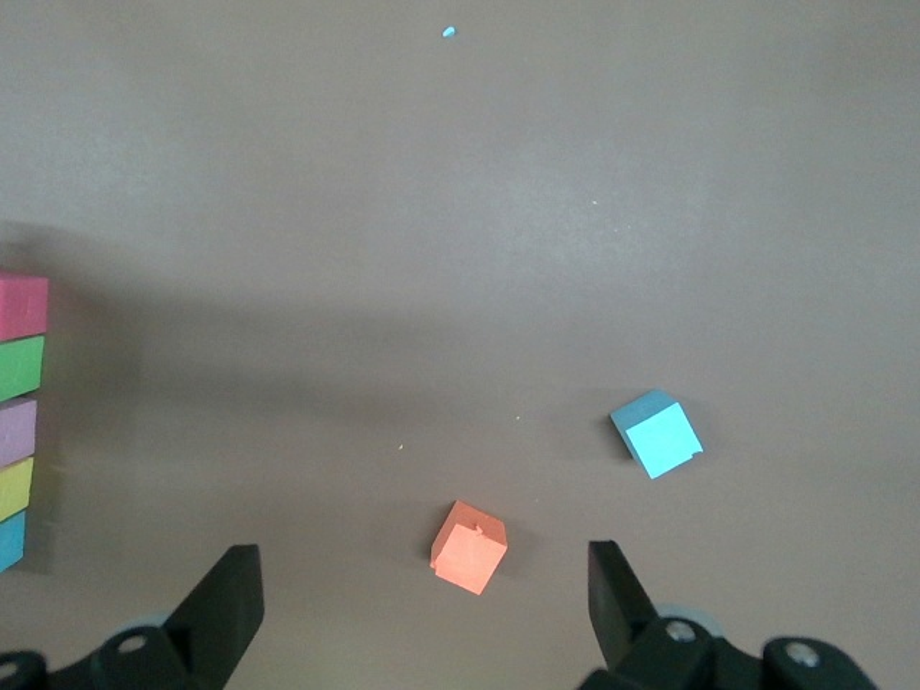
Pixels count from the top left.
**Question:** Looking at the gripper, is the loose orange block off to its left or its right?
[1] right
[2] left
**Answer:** [1]

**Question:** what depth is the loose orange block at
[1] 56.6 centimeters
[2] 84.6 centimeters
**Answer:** [1]

